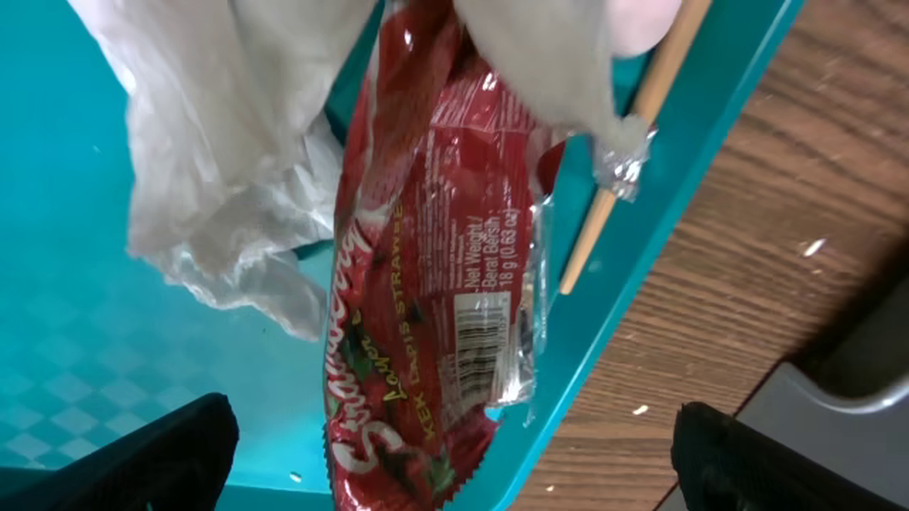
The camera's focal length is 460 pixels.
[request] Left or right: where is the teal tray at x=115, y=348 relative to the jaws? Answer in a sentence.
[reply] Pretty sure it's left.
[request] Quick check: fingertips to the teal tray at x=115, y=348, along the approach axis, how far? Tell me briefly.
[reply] Around 0.053 meters to go.
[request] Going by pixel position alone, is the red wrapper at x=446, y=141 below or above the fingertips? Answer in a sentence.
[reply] The red wrapper at x=446, y=141 appears above the fingertips in the image.
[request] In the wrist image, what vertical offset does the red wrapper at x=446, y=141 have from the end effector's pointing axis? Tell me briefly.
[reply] Roughly 0.051 meters up.
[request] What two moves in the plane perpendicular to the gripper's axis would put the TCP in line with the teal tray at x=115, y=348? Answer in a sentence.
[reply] The gripper should go 0.113 meters left and 0.023 meters down.
